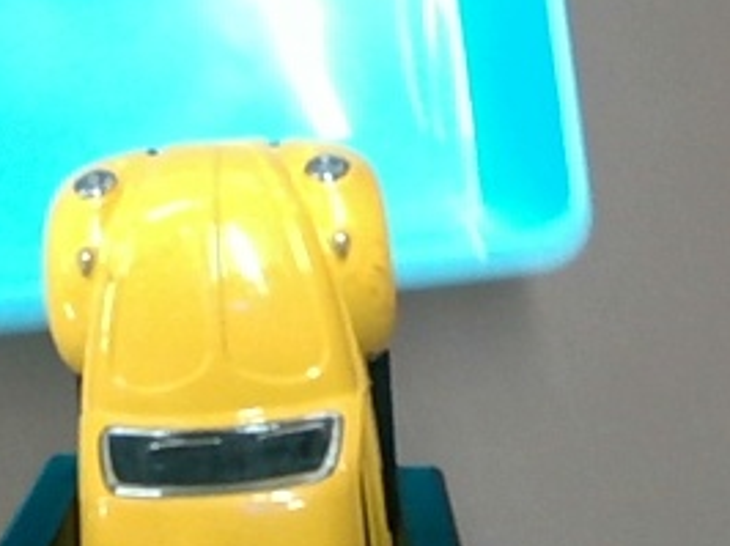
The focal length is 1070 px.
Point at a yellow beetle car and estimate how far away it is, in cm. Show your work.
Location: (220, 275)
Endpoints: (79, 480), (386, 467)
Size in the image = sqrt((386 - 79)^2 + (480 - 467)^2) = 307 px
Actual size ≈ 3.8 cm
Depth = focal length * actual size / size in the image = 1070 * 3.8 / 307 = 13.2 cm
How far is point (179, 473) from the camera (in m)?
0.127
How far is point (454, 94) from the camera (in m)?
0.381
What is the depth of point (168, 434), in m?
0.128
